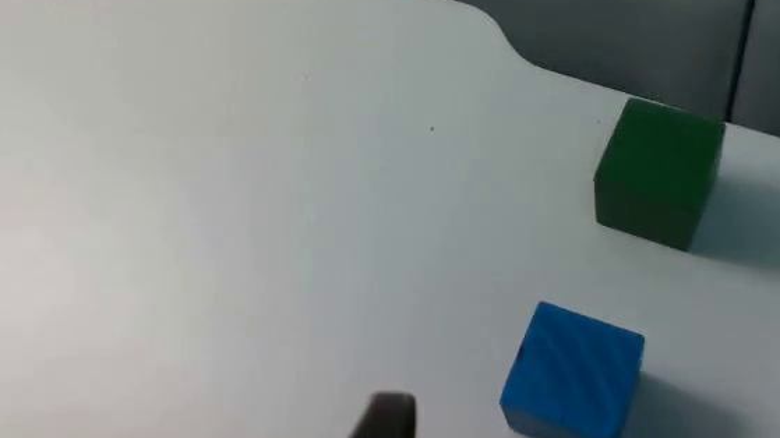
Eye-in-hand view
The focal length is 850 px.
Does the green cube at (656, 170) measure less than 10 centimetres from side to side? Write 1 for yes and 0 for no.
1
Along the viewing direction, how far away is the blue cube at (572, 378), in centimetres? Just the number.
36.3
